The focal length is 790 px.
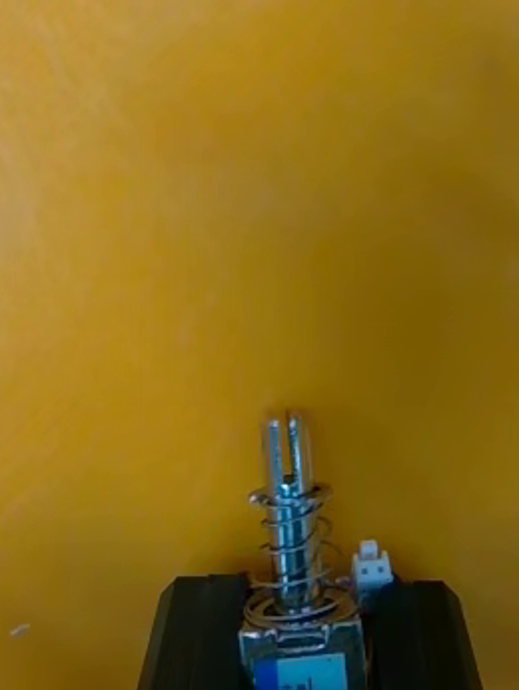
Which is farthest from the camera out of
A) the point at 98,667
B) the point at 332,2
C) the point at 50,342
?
the point at 98,667

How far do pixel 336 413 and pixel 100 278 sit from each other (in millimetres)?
32

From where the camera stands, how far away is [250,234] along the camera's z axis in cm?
8.5

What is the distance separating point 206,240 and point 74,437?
31 millimetres

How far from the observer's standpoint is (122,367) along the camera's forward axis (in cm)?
9.4

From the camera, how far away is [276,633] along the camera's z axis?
94mm

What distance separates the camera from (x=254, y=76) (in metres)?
0.08

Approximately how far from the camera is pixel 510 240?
3.28 inches

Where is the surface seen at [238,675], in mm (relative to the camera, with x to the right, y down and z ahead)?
(-2, 35, 90)

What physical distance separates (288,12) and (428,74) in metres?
0.01

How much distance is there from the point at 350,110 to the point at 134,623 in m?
0.07

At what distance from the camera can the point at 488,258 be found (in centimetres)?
8.4

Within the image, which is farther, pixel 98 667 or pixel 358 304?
pixel 98 667

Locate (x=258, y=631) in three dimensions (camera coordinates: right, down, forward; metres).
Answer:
(0.000, 0.032, 0.094)

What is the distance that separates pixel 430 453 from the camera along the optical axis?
0.10 m

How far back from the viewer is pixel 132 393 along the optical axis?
0.10 meters

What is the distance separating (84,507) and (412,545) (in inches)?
1.65

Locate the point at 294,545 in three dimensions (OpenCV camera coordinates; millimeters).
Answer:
(4, 24, 99)

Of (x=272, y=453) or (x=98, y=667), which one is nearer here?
(x=272, y=453)

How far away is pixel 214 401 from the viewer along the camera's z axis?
9.6cm

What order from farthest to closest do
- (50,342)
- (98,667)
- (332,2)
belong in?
(98,667)
(50,342)
(332,2)

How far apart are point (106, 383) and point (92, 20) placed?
4.2 centimetres

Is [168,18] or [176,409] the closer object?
[168,18]
